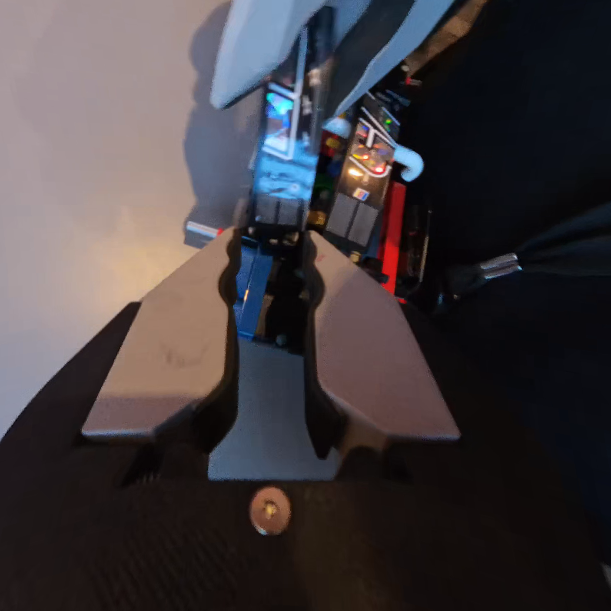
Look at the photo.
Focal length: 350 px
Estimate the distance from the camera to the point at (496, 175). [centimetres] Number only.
18.3
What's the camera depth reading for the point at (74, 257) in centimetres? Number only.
16.1
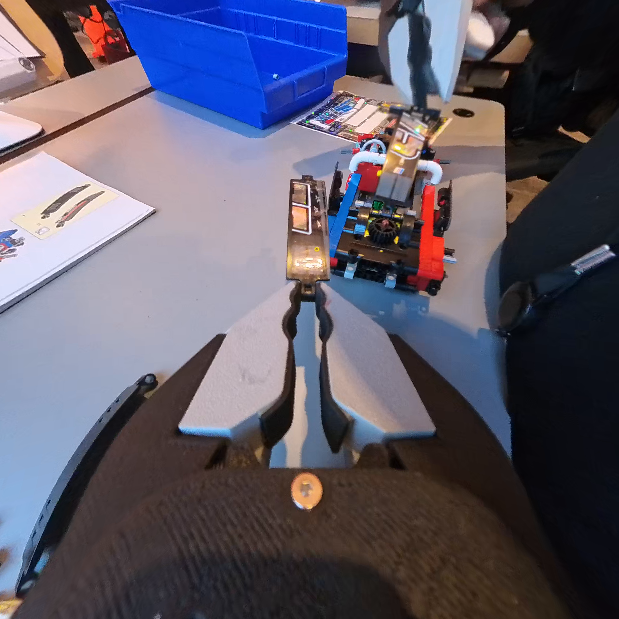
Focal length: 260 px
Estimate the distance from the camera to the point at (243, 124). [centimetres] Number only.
39.1
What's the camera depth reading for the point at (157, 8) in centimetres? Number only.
42.1
